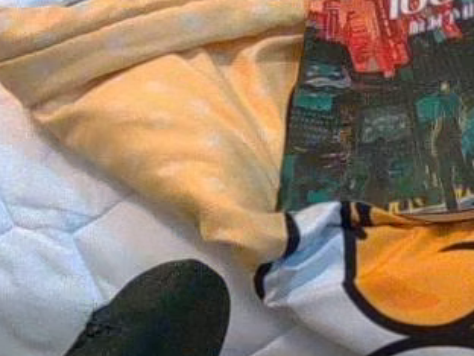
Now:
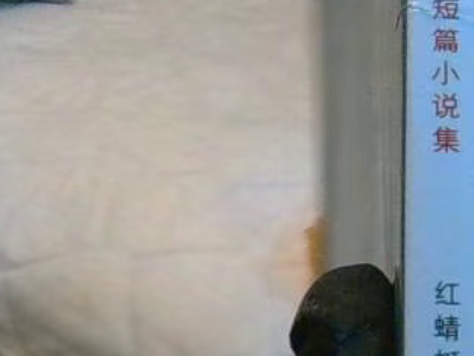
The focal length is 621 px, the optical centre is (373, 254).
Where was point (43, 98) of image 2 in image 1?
out of view
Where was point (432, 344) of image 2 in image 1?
out of view
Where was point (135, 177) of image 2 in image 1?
out of view
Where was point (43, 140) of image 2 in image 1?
out of view
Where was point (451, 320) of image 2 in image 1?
out of view
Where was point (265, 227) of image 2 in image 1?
out of view
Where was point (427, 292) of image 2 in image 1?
out of view
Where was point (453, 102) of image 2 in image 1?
out of view
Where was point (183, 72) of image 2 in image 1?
out of view
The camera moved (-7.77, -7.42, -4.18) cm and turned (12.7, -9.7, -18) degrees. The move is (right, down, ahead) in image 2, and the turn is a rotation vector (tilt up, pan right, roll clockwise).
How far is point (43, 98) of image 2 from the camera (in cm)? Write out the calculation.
In image 1: out of view, so can't triangulate
Estimated depth ~ 66.0 cm
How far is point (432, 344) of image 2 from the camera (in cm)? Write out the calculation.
In image 1: out of view, so can't triangulate
Estimated depth ~ 7.0 cm
